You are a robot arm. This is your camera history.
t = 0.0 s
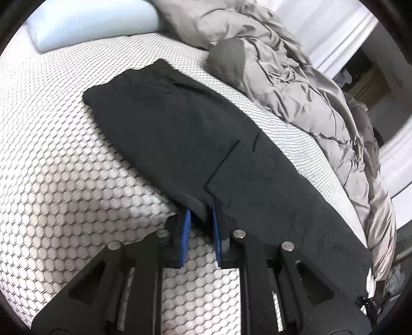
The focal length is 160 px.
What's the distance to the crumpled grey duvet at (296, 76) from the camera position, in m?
0.411 meters

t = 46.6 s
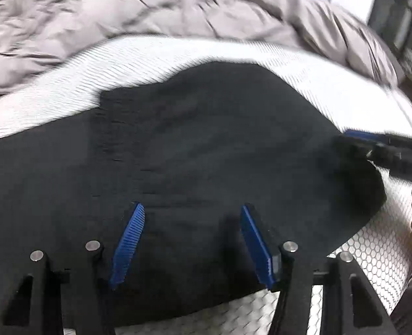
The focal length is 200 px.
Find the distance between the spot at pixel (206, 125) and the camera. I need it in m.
0.192 meters

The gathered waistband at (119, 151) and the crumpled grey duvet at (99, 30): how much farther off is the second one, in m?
0.160 meters

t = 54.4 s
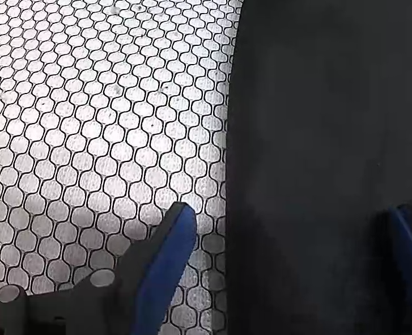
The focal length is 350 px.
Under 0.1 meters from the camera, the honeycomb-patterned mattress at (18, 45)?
no

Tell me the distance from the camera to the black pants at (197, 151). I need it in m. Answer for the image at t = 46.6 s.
0.178 meters

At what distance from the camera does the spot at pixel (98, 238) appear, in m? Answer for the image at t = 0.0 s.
0.093 meters

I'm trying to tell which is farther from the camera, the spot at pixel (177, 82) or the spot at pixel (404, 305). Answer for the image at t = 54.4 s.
the spot at pixel (177, 82)

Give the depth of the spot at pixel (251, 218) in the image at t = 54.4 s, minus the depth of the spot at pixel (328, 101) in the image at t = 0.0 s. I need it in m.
-0.290 meters

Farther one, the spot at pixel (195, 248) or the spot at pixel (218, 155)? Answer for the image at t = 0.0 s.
the spot at pixel (218, 155)

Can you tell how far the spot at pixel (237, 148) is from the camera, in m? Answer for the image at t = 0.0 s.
0.178 meters

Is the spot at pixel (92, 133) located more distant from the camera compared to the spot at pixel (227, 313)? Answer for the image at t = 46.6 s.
yes

